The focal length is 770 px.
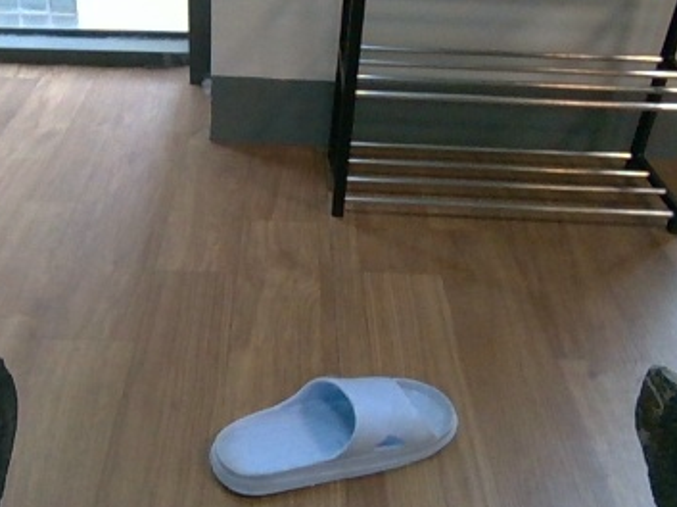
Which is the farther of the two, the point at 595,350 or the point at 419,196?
the point at 419,196

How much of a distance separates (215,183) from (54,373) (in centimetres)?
44.9

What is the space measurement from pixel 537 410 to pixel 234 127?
74.2cm

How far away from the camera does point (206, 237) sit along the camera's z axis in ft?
3.387

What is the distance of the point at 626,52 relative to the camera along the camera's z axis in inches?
51.45

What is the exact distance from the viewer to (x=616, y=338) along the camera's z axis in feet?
3.019

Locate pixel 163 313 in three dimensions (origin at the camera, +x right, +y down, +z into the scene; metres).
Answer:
(-0.206, 0.071, 0.890)

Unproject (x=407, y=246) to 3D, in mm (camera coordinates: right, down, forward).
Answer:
(90, -10, 1047)

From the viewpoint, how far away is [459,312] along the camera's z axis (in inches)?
36.79

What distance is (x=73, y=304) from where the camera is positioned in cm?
89.1

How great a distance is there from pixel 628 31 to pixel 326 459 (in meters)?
0.939

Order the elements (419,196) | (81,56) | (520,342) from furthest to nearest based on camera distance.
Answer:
(81,56), (419,196), (520,342)

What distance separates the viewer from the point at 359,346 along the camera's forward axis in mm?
871

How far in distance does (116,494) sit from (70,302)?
0.954 feet

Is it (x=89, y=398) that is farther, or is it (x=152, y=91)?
(x=152, y=91)

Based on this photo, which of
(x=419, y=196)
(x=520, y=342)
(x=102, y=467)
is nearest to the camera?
(x=102, y=467)

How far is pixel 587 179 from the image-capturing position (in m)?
1.271

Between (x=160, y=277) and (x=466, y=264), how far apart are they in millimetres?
396

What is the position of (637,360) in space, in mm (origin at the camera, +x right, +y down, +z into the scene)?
(327, 117, 889)

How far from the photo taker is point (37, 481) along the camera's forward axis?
686 mm

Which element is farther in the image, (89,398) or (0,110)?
(0,110)

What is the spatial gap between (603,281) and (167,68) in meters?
0.978

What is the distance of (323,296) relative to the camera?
36.93 inches
